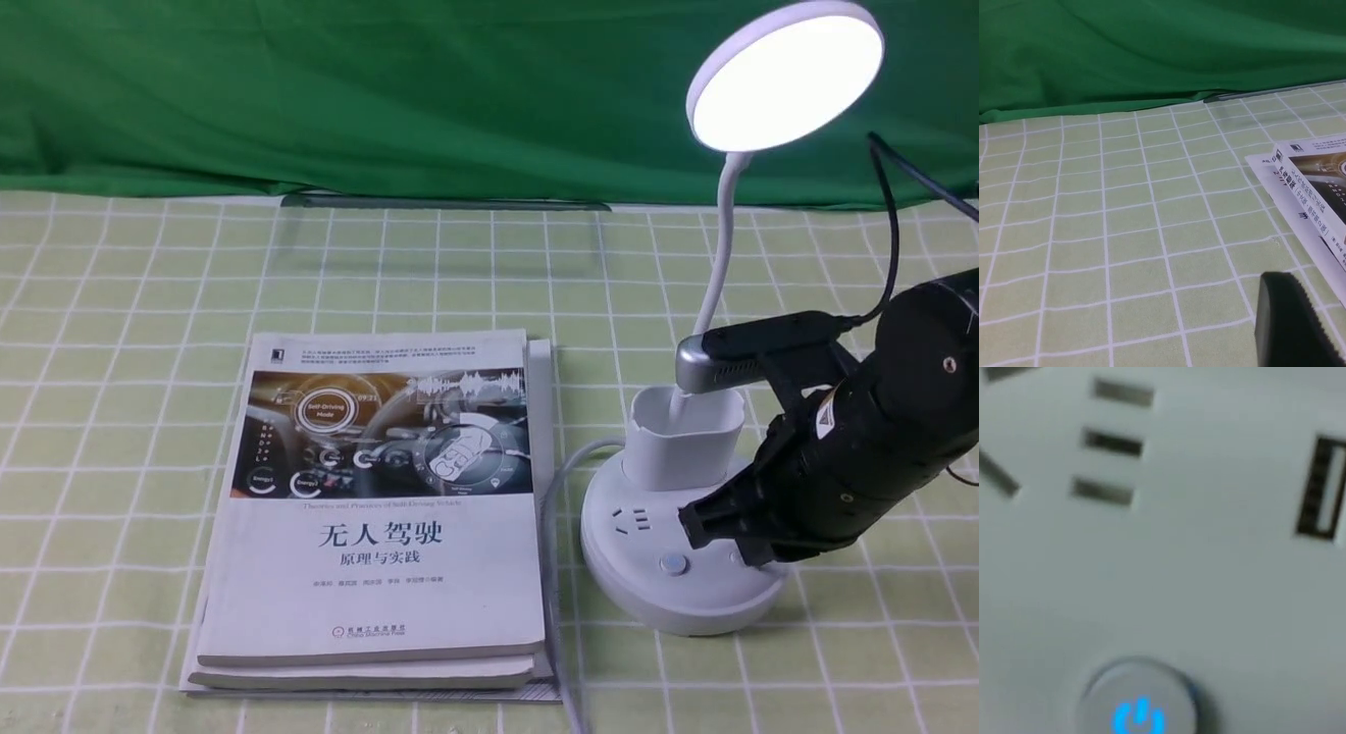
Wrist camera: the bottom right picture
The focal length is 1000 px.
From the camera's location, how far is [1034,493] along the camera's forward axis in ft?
0.410

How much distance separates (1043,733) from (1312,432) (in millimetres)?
51

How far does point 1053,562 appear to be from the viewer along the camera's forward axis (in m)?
0.126

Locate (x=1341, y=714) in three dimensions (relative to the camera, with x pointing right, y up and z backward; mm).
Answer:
(23, -21, -126)

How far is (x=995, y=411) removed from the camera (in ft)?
0.406

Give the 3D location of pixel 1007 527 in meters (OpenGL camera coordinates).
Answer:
(-0.020, 0.003, -0.126)

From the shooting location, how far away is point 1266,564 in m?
0.124

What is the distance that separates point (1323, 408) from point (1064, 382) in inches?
1.25

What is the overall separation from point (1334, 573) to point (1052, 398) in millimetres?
41

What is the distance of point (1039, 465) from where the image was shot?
0.408 feet

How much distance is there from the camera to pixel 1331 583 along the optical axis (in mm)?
124

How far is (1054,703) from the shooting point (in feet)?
0.422

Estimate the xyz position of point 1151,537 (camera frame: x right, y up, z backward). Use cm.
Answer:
(-0.1, 0.2, -12.5)

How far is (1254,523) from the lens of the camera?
0.405 feet

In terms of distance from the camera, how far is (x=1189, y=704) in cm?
12.5
